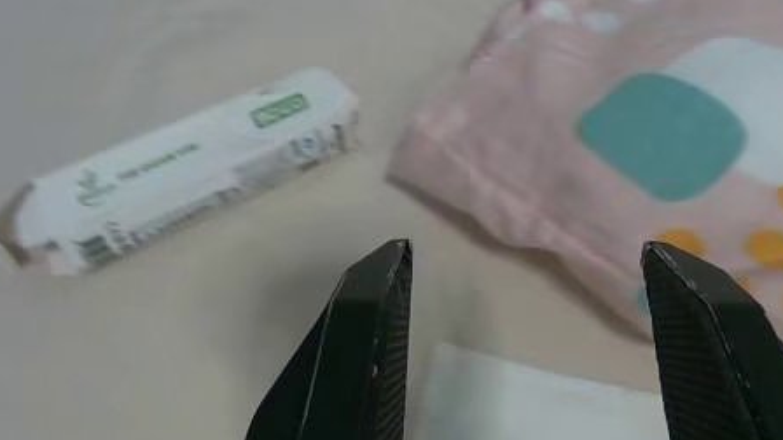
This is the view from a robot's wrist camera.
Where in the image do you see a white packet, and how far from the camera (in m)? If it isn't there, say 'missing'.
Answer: [173, 192], 0.303 m
